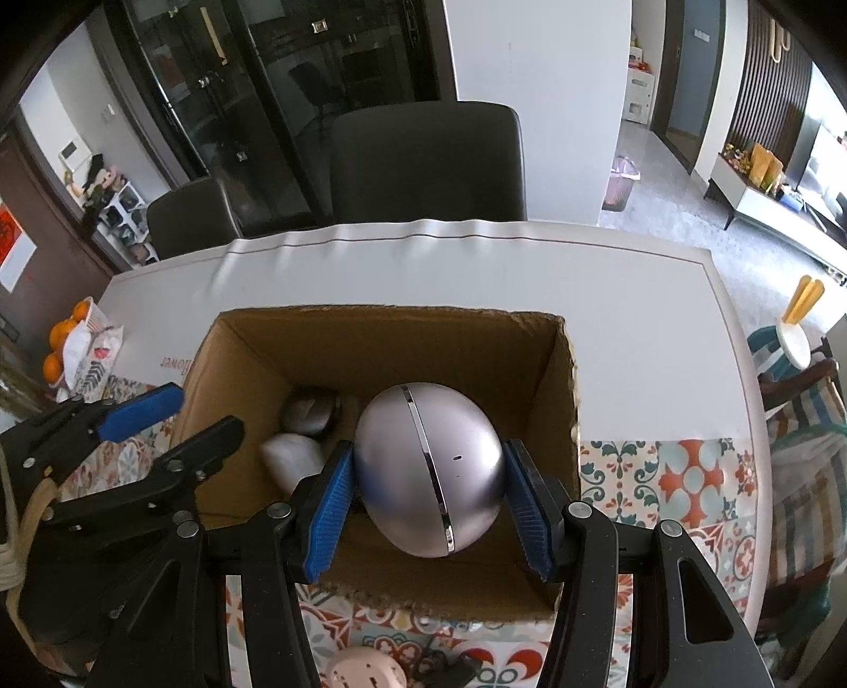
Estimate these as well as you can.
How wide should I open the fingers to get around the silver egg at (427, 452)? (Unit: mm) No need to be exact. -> 49 millimetres
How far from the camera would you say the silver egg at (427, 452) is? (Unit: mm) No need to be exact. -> 95 millimetres
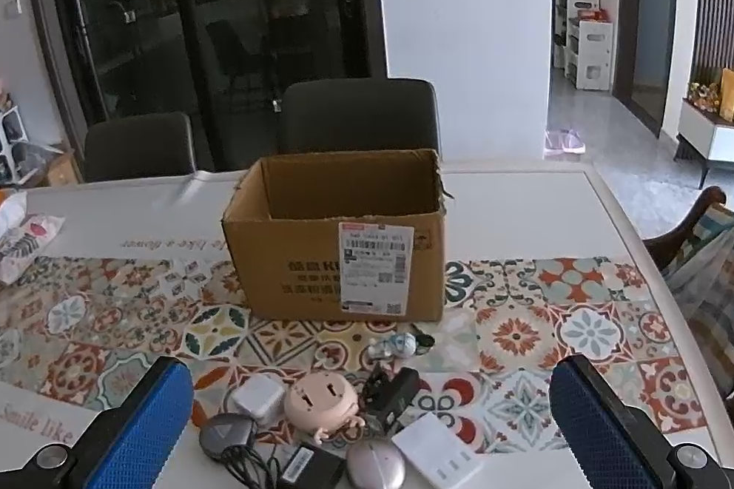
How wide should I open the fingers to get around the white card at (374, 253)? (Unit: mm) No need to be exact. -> 71 millimetres
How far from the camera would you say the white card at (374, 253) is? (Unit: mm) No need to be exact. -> 460 millimetres
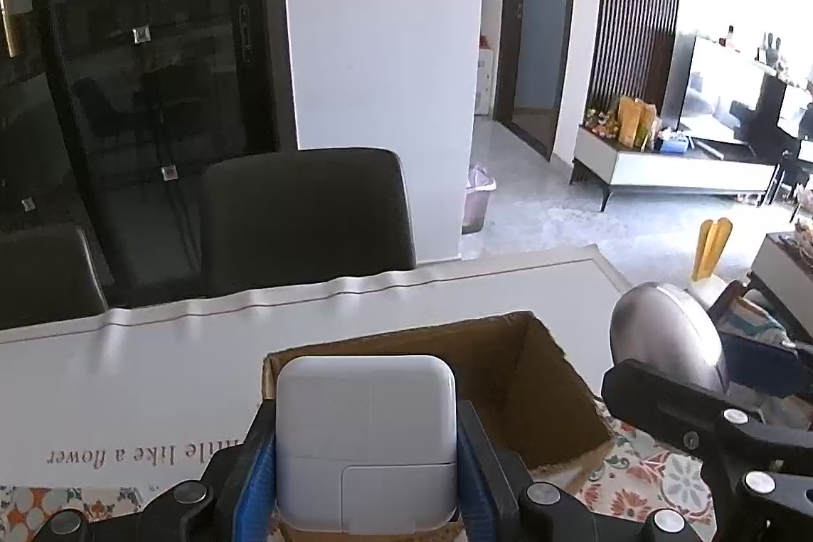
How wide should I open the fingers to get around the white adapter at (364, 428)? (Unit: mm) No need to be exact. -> 42 millimetres
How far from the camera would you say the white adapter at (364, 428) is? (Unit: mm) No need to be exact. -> 99 millimetres
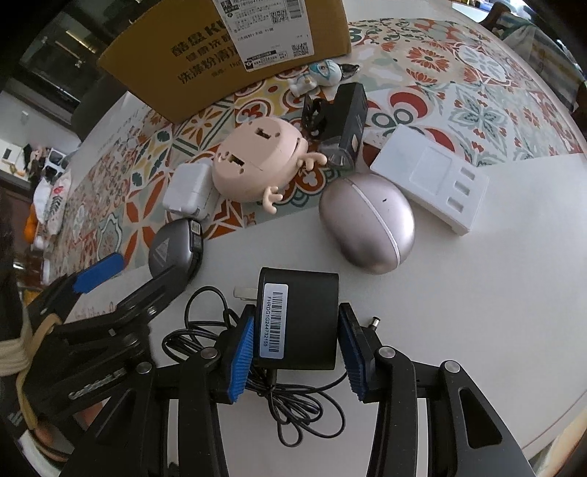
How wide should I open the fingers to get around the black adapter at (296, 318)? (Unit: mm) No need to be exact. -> 39 millimetres
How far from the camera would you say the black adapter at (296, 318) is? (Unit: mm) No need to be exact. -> 104 millimetres
